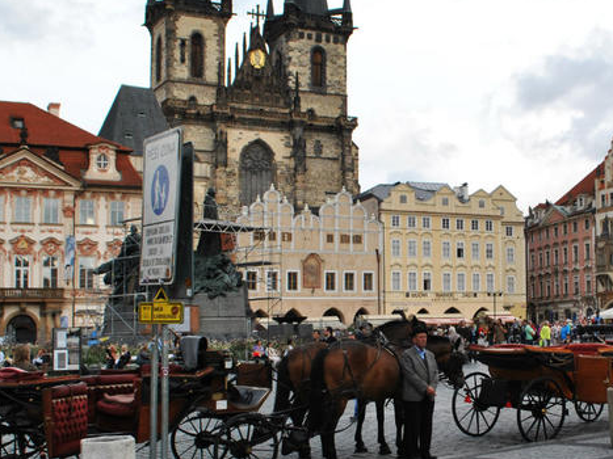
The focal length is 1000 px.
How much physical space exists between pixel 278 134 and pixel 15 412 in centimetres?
7040

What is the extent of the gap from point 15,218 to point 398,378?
48.3m

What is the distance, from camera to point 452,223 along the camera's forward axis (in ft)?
247

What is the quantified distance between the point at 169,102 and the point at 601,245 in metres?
34.0

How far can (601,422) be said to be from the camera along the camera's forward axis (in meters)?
14.9

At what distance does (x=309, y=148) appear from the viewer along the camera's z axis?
262 feet

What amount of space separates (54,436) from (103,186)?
165ft

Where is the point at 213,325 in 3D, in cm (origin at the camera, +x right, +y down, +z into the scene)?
(-265, 277, 2912)

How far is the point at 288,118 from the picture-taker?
7970 centimetres

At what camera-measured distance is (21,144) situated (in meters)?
58.0

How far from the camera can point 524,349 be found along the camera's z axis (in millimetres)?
12883

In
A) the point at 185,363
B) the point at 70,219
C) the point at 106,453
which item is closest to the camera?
the point at 106,453

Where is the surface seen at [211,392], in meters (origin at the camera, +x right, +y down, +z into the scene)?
(-1.00, 1.75, 10.87)

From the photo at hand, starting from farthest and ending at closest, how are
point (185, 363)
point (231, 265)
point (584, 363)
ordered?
point (231, 265), point (584, 363), point (185, 363)

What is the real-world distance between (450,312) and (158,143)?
2637 inches

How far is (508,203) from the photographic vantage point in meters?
77.8

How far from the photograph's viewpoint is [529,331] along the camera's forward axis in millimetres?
34901

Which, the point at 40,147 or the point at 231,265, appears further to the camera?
the point at 40,147

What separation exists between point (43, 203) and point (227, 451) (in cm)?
4826

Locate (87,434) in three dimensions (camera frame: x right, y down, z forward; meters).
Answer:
(-2.06, 1.94, 9.71)

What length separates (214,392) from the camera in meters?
10.9

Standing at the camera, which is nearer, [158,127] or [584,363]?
[584,363]

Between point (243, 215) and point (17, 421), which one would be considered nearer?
point (17, 421)
